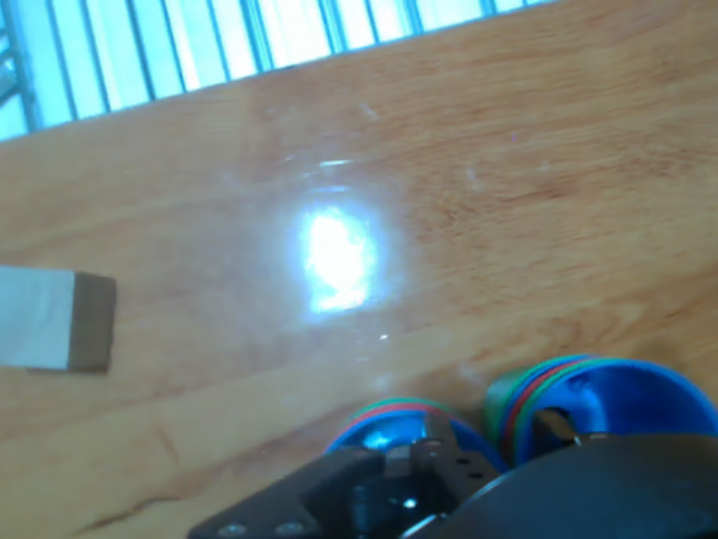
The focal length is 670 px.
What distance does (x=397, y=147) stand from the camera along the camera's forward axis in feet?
1.28

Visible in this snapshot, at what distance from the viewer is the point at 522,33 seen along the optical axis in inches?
15.56

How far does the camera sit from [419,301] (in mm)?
384

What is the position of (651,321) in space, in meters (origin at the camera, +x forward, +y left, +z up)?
(0.379, -0.165, -0.029)

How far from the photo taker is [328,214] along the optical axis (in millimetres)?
390

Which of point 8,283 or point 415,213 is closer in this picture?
point 8,283

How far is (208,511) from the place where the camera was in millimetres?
377

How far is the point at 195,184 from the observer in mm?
393

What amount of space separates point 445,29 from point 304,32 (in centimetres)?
8.3

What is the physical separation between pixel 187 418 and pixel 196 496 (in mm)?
43

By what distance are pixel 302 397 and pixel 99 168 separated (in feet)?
0.58

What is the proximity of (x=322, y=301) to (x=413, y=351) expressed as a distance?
0.193ft

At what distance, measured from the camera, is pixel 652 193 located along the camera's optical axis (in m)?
0.39

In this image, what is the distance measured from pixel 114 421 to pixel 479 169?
0.821 ft

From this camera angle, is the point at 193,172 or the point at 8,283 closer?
the point at 8,283

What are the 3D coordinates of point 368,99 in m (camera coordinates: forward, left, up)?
(0.395, -0.006, 0.099)

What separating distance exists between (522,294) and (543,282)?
0.01 metres

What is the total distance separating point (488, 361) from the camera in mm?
380

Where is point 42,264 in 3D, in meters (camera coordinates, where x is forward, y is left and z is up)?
(0.391, 0.180, 0.003)

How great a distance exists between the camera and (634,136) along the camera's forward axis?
0.39 m
